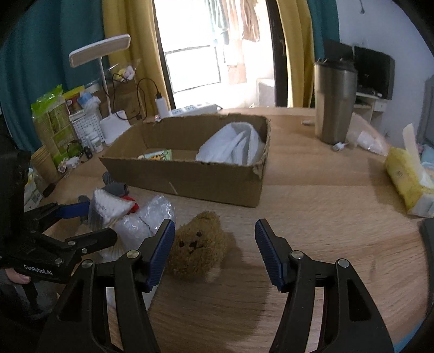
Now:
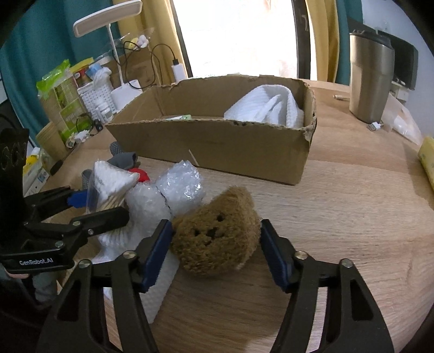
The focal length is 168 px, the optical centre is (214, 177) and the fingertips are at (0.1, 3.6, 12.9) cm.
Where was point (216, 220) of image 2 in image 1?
[196, 235]
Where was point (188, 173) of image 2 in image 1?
[165, 205]
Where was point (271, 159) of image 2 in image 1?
[232, 188]
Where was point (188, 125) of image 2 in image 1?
[167, 164]
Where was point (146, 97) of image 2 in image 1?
[133, 132]
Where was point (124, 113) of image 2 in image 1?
[114, 147]
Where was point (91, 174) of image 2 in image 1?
[91, 201]
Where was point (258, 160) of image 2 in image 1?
[223, 190]
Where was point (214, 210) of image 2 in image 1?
[194, 228]
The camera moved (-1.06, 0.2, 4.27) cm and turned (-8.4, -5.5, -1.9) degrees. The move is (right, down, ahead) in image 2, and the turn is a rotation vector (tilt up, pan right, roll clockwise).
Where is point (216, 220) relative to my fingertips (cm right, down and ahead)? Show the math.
Match in image 1: (196, 235)
Lens distortion: too large to triangulate
Depth ≈ 10.9 cm
Right of the camera = (x - centre x) * depth / focal length = (216 - 214) * 10.9 / 168 = 0.1 cm
Down from the camera = (y - centre y) * depth / focal length = (220 - 177) * 10.9 / 168 = 2.8 cm
From the fingertips = (right, down, depth) - fingertips = (0.1, 2.8, 10.9) - (0.1, 3.6, 12.9) = (0.0, -0.8, -2.0) cm
Is that point where the fingertips would close? maybe
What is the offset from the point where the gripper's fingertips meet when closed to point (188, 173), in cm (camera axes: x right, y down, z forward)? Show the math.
Match in image 1: (165, 205)
Lens distortion: small
Corrected for the turn = (165, 205) rotated by (8.4, 5.5, 1.9) degrees = (182, 178)
Shift in x = 182 - 188 = -6 px, too small to triangulate
Depth ≈ 13.8 cm
Right of the camera = (x - centre x) * depth / focal length = (188 - 214) * 13.8 / 168 = -2.1 cm
Down from the camera = (y - centre y) * depth / focal length = (173 - 177) * 13.8 / 168 = -0.3 cm
From the fingertips = (right, down, depth) - fingertips = (-2.1, -0.3, 13.8) - (0.1, 3.6, 12.9) = (-2.2, -3.9, 0.9) cm
Is that point where the fingertips would close? no
